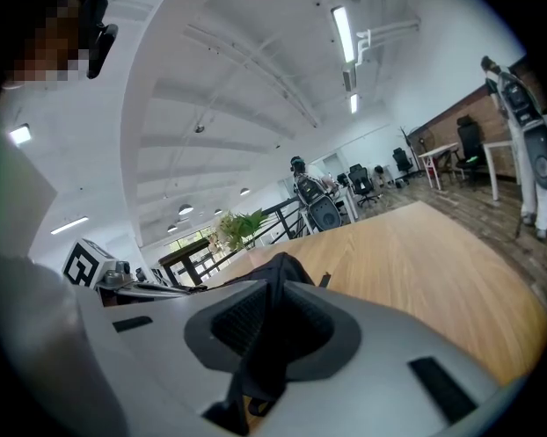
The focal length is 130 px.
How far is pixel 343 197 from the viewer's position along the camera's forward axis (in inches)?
69.26

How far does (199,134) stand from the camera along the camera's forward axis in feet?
10.05

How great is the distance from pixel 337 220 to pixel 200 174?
4.89m

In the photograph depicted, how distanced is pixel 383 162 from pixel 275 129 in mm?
4122

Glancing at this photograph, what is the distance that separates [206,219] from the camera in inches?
234.80

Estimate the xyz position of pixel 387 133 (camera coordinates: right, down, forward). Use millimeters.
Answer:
(4012, -3002, 3280)

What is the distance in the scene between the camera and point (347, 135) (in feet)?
13.78

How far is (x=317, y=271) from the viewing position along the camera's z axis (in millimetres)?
403

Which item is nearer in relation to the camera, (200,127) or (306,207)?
(306,207)

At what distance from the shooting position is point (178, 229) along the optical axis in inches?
207.32

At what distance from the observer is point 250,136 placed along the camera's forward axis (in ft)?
14.06

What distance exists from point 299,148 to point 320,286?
6122 millimetres

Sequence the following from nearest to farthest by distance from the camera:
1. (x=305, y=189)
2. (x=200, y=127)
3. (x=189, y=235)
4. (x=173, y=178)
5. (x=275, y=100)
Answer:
(x=305, y=189) < (x=200, y=127) < (x=275, y=100) < (x=173, y=178) < (x=189, y=235)

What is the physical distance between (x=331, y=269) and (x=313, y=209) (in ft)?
4.41

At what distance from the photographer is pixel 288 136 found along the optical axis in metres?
4.98

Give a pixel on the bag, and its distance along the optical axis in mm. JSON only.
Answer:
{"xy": [280, 267], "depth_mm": 131}

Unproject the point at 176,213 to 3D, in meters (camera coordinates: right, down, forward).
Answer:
(-4.423, -0.229, 5.259)

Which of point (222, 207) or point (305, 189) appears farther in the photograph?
point (222, 207)
